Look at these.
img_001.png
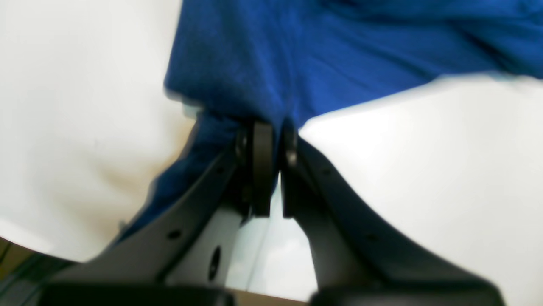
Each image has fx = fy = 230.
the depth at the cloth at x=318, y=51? 150 millimeters
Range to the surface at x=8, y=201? 169 millimeters
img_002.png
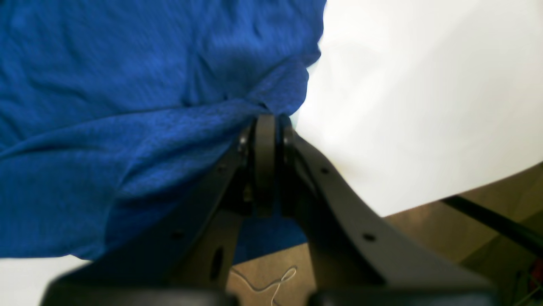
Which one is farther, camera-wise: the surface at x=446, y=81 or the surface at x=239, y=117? the surface at x=446, y=81
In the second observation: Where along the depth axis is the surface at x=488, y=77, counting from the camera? 223 millimeters
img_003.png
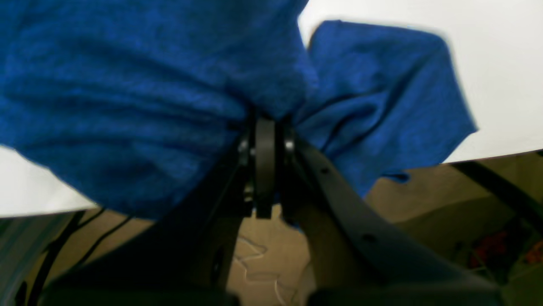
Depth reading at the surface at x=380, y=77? 127 millimeters
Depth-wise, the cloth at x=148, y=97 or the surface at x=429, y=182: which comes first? the cloth at x=148, y=97
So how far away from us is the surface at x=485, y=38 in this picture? 133 millimeters
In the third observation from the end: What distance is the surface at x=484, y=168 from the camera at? 195 millimeters
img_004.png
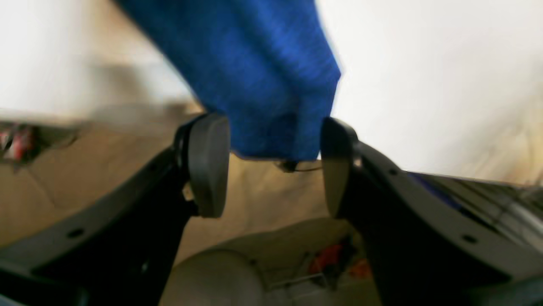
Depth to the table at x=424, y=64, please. 158 millimeters
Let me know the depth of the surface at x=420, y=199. 64 millimeters
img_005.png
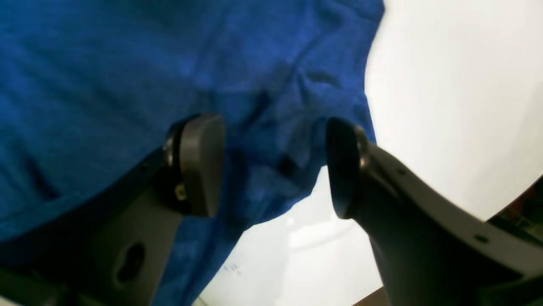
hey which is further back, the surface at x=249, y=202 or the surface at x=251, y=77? the surface at x=249, y=202
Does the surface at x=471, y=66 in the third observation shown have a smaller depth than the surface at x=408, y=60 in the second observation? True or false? true
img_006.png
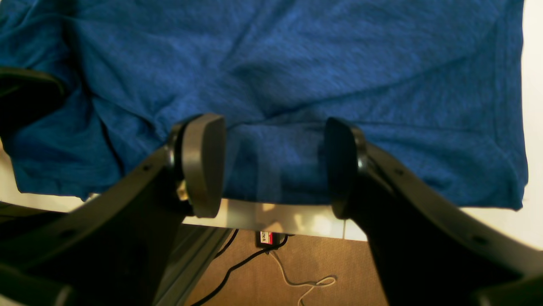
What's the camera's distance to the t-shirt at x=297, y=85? 171 millimeters
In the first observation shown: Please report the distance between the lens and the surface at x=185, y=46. 142 millimeters
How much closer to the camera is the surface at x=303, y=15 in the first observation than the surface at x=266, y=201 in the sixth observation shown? 53 millimeters
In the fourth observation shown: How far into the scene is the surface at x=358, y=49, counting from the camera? 132 millimeters
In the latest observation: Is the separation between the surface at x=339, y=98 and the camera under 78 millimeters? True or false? false
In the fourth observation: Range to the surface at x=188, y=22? 93 millimeters
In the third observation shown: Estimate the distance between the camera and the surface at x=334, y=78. 122 millimeters
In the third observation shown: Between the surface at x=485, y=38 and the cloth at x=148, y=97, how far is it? 189 millimeters
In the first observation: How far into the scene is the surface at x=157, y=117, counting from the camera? 162 millimeters
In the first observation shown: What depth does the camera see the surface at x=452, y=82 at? 170 millimeters
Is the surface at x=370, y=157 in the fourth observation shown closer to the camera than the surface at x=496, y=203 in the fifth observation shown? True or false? true
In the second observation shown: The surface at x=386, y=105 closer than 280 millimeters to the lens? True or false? true
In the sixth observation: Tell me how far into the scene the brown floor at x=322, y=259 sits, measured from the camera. 1002 millimeters
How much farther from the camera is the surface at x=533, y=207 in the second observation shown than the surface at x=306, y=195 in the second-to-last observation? 923 millimeters
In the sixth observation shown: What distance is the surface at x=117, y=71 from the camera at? 185 millimeters
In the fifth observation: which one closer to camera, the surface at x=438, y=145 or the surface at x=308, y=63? the surface at x=308, y=63
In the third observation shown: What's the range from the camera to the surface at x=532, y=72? 148 millimeters
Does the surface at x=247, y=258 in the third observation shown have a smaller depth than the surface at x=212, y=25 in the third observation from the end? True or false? false
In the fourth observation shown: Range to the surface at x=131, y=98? 98 millimeters
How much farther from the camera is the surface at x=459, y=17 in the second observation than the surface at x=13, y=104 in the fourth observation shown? 125 millimeters
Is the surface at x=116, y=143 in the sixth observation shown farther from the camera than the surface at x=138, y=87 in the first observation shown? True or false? true
